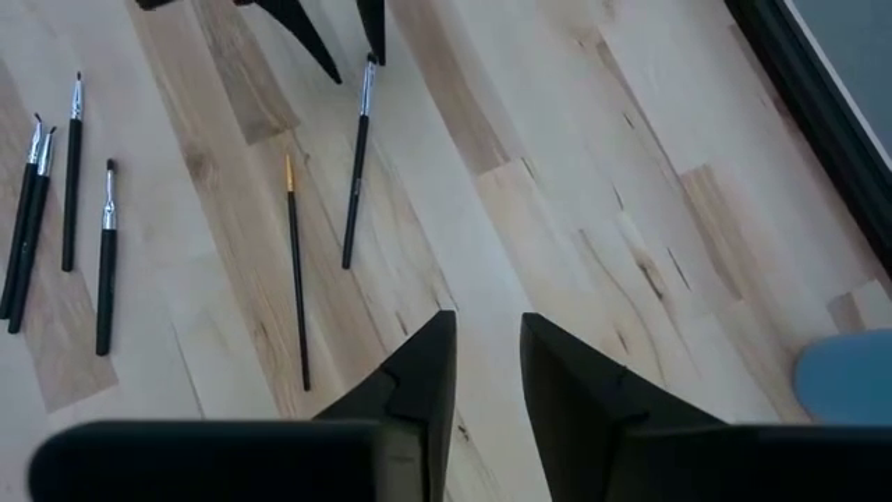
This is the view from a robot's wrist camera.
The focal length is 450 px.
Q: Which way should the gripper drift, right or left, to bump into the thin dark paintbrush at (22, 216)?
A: left
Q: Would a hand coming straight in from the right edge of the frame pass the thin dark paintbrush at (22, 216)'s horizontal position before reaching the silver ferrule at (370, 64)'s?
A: no
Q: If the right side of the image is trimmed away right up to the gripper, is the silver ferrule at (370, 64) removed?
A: no
